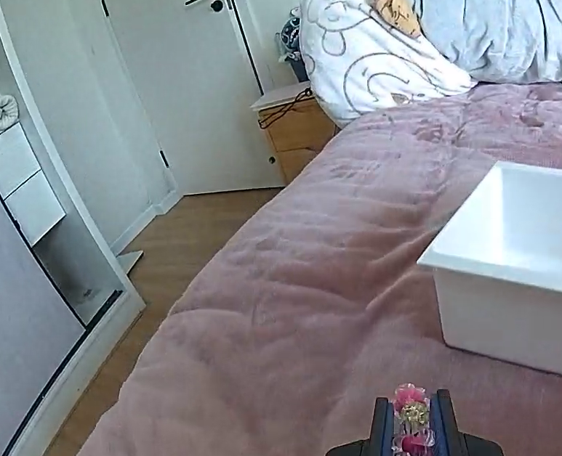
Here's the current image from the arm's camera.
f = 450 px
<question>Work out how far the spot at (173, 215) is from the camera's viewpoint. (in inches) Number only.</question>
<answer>96.2</answer>
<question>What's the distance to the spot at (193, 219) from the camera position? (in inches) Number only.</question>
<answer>90.3</answer>
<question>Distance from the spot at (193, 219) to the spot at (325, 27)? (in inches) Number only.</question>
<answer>60.3</answer>
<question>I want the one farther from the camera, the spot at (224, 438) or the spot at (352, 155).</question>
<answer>spot at (352, 155)</answer>
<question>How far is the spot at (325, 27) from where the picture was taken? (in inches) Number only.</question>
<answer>35.9</answer>
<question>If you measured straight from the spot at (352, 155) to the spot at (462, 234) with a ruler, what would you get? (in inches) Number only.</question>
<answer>14.9</answer>
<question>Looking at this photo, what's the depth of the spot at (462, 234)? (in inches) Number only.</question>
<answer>13.5</answer>
